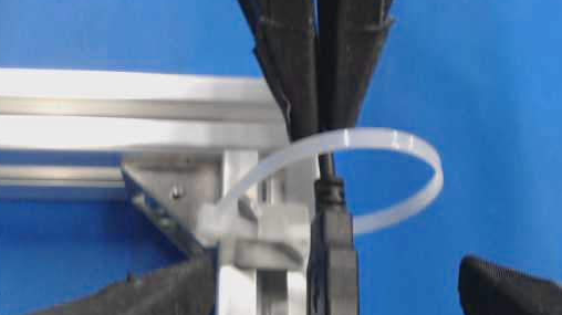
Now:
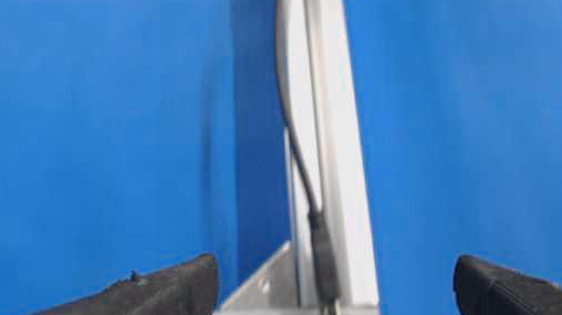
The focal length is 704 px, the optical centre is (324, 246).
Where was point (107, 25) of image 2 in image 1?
out of view
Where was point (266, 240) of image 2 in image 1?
out of view
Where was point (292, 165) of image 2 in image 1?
out of view
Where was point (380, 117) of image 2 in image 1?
out of view
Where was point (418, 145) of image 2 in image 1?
out of view
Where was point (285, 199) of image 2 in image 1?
out of view
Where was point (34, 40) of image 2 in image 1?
out of view
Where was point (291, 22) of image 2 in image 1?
out of view
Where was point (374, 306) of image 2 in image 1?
out of view
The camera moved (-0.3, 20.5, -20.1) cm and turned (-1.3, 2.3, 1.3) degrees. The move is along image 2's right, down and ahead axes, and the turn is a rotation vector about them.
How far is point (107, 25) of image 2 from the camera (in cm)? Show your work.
Same point in image 1: out of view, so can't triangulate
Depth ≈ 35.7 cm
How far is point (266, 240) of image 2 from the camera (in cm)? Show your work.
Same point in image 1: out of view, so can't triangulate
Depth ≈ 31.1 cm
